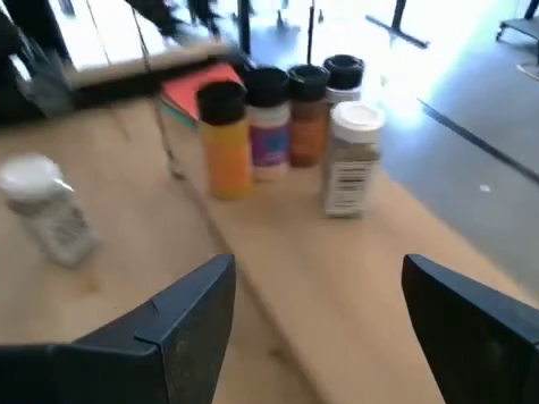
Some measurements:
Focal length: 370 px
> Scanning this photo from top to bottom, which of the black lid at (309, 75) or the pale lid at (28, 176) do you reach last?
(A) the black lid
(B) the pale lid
(B)
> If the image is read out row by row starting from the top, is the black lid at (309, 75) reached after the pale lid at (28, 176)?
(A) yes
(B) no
(B)
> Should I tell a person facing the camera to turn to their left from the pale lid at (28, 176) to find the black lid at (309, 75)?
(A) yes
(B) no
(A)
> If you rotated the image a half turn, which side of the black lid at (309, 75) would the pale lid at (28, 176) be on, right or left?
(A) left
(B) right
(B)
